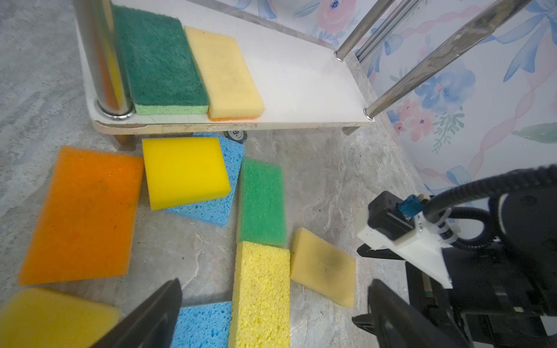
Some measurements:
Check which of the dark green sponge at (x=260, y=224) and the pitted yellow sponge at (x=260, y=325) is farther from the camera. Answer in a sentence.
Given the dark green sponge at (x=260, y=224) and the pitted yellow sponge at (x=260, y=325), the farther one from the lens is the dark green sponge.
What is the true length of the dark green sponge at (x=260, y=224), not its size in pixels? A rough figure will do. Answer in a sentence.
Measured along its longest side, the dark green sponge at (x=260, y=224) is about 4 in.
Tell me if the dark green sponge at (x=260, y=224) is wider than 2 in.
Yes.
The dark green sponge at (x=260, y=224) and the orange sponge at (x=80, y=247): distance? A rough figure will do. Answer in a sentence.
Measured point to point, the dark green sponge at (x=260, y=224) and the orange sponge at (x=80, y=247) are 7 in apart.
